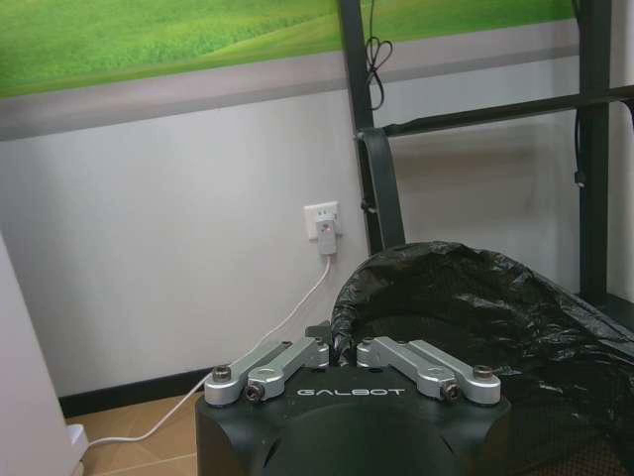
> Let me know the depth of pixel (324,254). Give it in inches. Leave out the unit.
38.8
> I'd like to know the distance between pixel (324,254) and pixel (509,152). Give it in inches. Leave out the unit.
21.2
> From the viewpoint of this shot, is pixel (190,265) under 20 in away?
no
